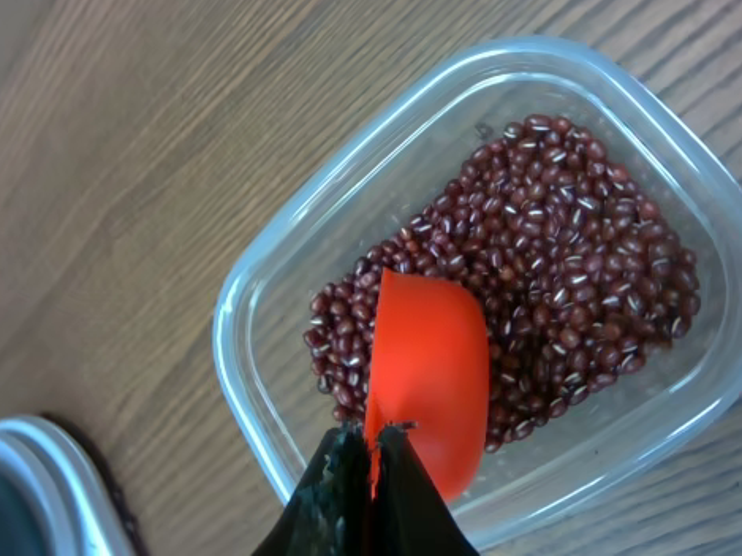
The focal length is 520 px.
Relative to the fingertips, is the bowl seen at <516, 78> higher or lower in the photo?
higher
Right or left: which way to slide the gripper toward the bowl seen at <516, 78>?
right
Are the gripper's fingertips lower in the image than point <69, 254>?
yes
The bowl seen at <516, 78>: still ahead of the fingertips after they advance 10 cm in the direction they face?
no
